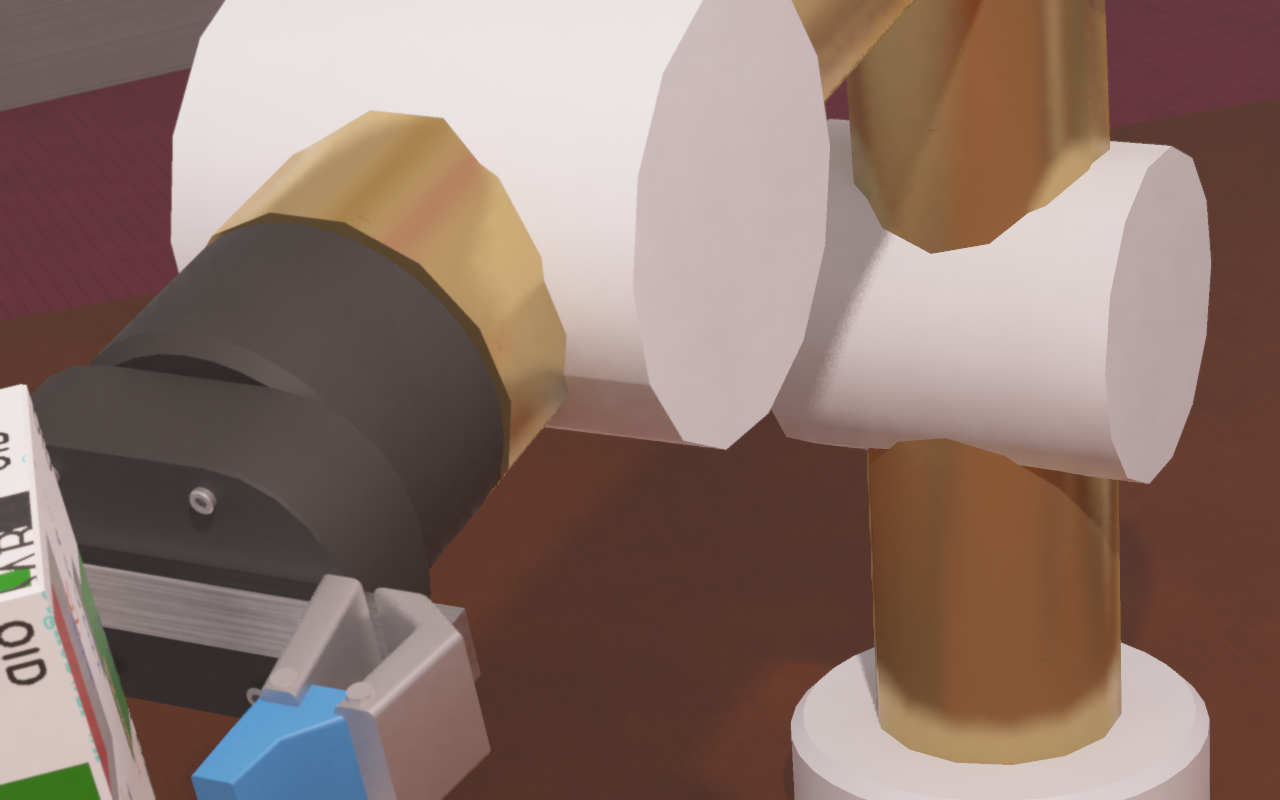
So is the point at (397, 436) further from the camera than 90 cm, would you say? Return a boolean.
false
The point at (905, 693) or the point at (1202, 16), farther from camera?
Looks like the point at (1202, 16).
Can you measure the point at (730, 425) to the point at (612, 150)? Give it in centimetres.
My estimate is 7.6 cm.
